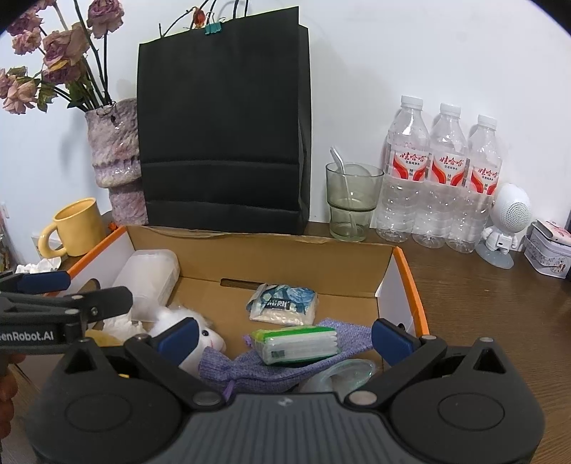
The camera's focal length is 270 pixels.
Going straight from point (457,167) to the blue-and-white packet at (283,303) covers 31 cm.
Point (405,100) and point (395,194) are 14 cm apart.
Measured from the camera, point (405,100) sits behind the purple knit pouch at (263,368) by 14 cm.
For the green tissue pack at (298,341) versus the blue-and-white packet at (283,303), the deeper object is the blue-and-white packet.
